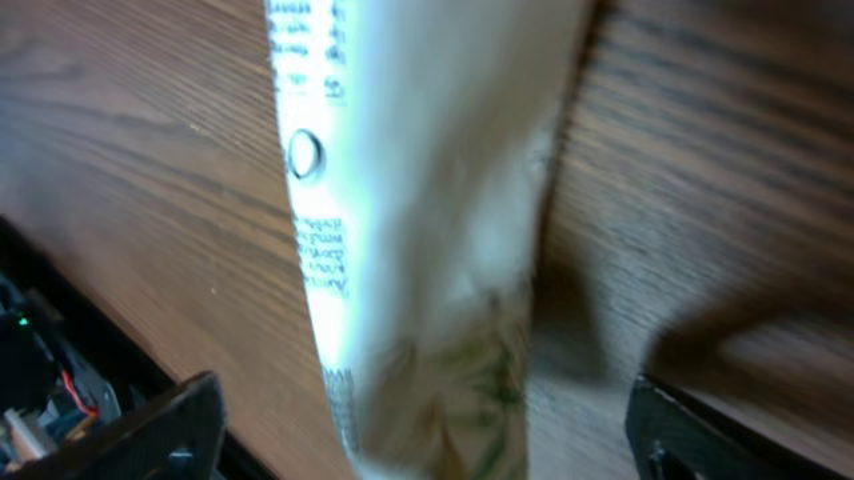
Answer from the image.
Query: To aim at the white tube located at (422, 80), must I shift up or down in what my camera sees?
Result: up
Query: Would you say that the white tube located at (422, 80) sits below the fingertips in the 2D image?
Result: no
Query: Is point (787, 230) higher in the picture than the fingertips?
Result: yes
